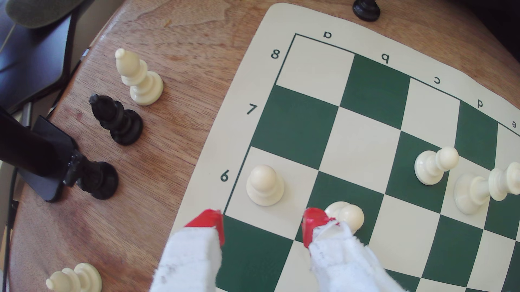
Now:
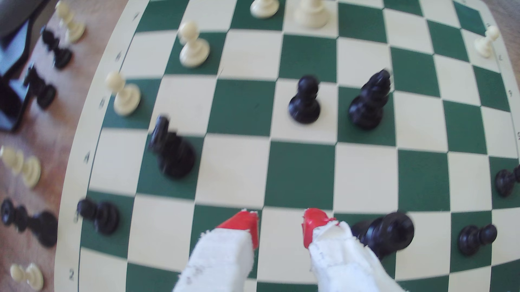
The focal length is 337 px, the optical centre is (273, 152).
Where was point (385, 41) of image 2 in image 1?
[517, 233]
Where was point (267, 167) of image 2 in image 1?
out of view
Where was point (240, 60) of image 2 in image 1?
[393, 242]
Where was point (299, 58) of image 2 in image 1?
[449, 250]
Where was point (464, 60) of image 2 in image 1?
out of view
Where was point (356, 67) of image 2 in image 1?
[486, 266]
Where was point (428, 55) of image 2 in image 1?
out of view
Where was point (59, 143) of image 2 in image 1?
[129, 265]
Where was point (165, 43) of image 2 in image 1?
[302, 178]
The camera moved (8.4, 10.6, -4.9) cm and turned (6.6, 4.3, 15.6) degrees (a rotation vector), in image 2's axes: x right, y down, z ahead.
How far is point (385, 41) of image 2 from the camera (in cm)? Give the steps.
In image 1: (517, 233)
Lens distortion: too large to triangulate
Depth by eye ≈ 21.1 cm
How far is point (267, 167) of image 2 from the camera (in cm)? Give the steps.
In image 1: out of view, so can't triangulate
Depth by eye ≈ 18.1 cm
